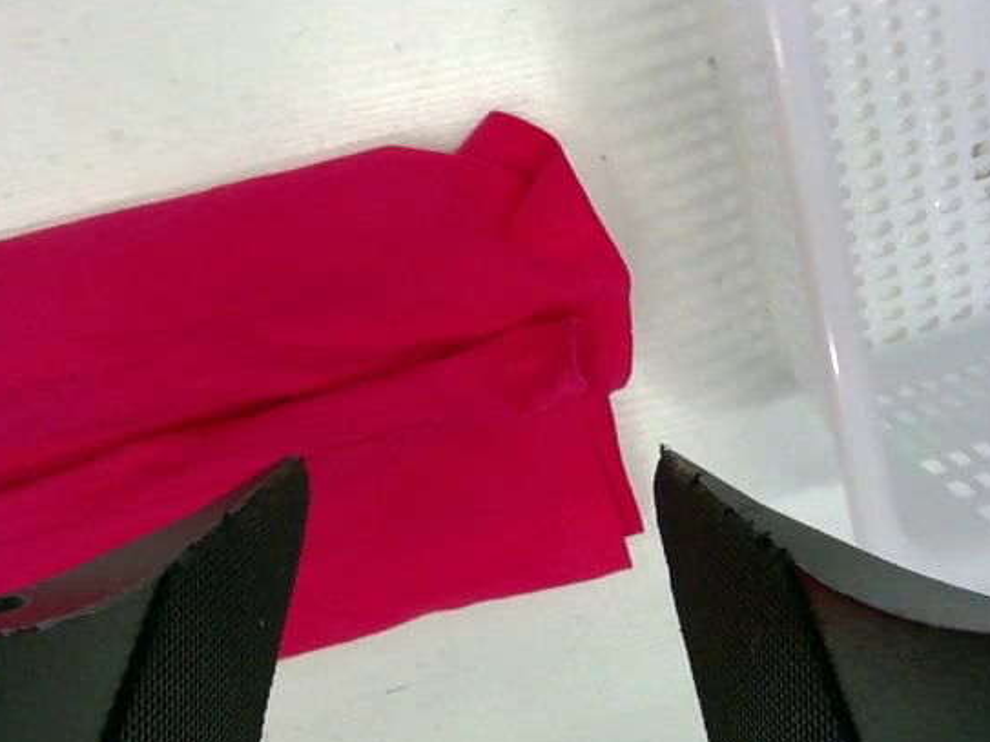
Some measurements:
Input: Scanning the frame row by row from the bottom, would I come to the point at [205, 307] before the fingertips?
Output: No.
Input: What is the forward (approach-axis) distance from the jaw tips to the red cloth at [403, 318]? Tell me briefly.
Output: About 10.0cm, forward only.
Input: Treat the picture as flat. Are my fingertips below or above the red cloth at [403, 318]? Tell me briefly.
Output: In the picture, the fingertips are below the red cloth at [403, 318].
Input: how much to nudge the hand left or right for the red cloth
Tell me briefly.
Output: Maybe 3.0cm left.
